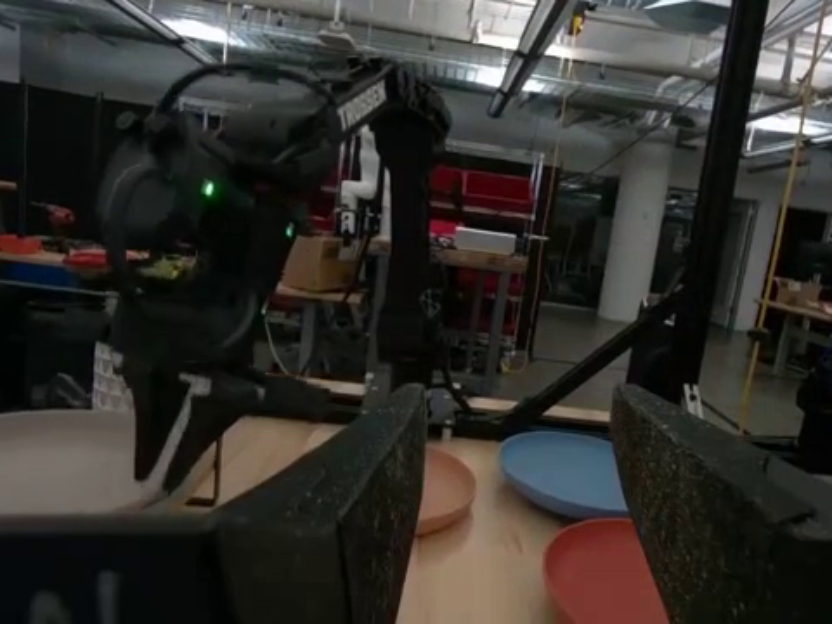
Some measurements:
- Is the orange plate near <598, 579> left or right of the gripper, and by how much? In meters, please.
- Roughly 0.089m to the right for the orange plate near <598, 579>.
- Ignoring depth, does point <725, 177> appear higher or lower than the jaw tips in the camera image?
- Point <725, 177> is higher in the camera image.
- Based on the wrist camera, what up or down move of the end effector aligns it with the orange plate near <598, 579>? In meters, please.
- Roughly 0.306m down.
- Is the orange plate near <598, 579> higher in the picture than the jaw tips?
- No.
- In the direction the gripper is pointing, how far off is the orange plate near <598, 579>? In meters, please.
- Roughly 0.264m.
